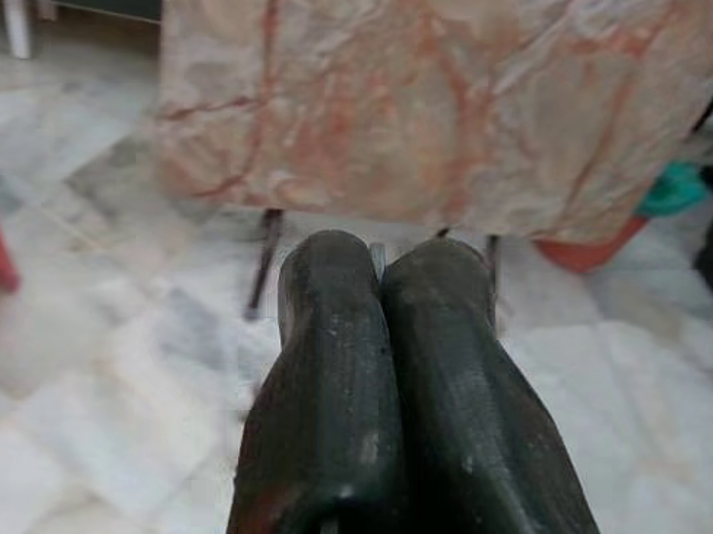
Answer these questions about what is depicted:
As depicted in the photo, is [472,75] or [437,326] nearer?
[437,326]

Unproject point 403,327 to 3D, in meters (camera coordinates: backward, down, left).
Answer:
(-0.072, 0.007, -0.006)

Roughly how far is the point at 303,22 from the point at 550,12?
1.136ft

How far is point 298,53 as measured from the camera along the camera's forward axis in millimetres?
801

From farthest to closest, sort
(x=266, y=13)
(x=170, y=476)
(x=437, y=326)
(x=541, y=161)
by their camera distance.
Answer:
(x=541, y=161) > (x=170, y=476) > (x=266, y=13) > (x=437, y=326)

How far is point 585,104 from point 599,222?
0.900 ft

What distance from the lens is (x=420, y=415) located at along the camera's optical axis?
0.205 feet

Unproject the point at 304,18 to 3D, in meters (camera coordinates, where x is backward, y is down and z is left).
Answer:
(-0.769, -0.332, 0.070)

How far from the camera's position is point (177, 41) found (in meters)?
0.76

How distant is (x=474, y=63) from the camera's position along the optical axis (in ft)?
2.80

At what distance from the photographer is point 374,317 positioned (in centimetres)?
7.1

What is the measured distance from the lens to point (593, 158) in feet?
3.33

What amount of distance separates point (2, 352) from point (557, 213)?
970 millimetres

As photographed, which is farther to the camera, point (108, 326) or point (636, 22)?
point (108, 326)

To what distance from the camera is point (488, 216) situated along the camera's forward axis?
106.7 cm

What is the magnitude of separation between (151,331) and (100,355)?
3.69 inches

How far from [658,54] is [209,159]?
699mm

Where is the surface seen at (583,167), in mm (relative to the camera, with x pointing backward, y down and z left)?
(-1023, -174, -390)

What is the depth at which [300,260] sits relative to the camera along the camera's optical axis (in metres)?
0.09

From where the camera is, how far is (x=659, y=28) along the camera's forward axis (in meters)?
0.86

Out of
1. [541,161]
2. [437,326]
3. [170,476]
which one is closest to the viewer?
[437,326]

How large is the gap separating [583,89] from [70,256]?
934 millimetres

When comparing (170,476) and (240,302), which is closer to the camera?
(170,476)
